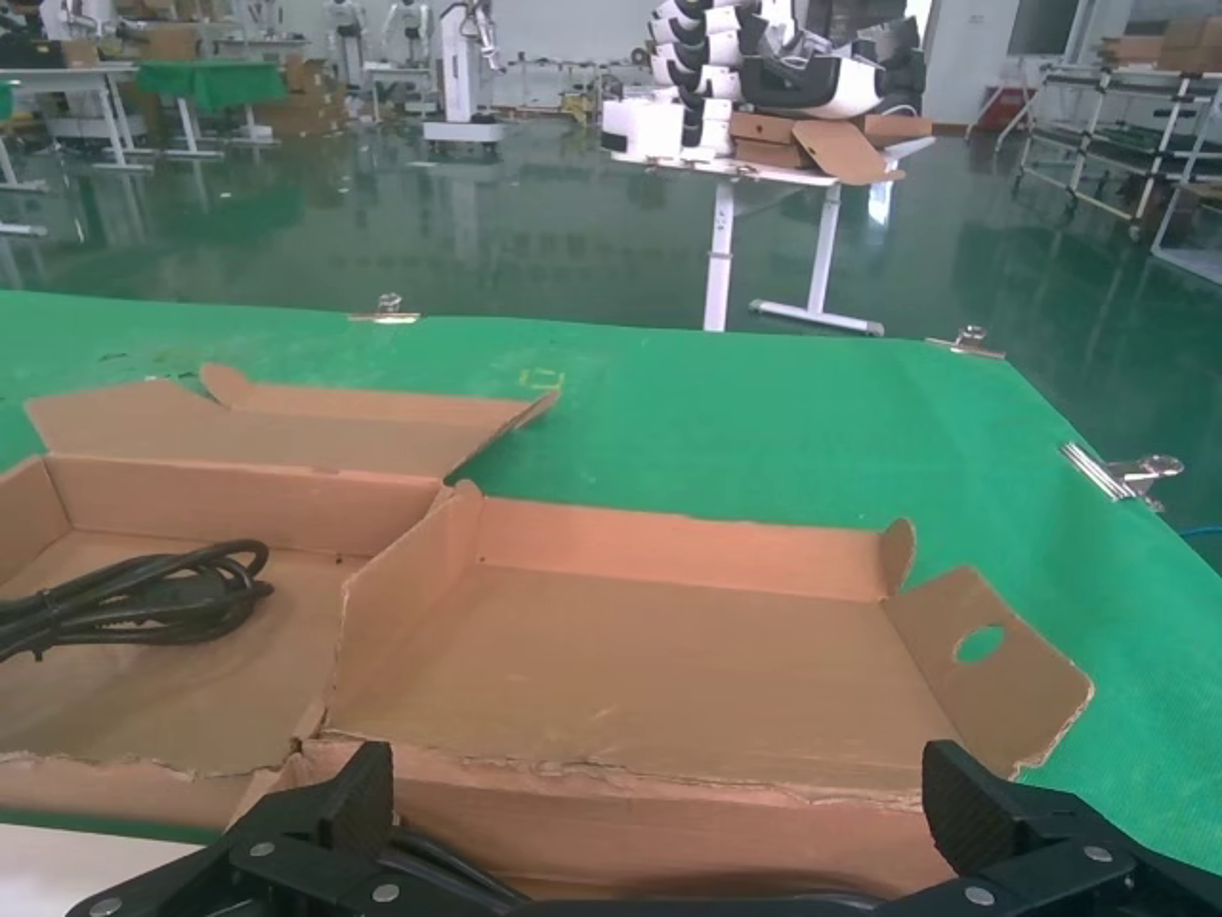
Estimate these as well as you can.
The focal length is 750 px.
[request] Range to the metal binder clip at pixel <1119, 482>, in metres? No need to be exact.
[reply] 0.50
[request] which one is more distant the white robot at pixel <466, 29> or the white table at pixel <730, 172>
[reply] white robot
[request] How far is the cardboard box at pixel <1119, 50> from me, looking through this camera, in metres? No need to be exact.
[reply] 3.67
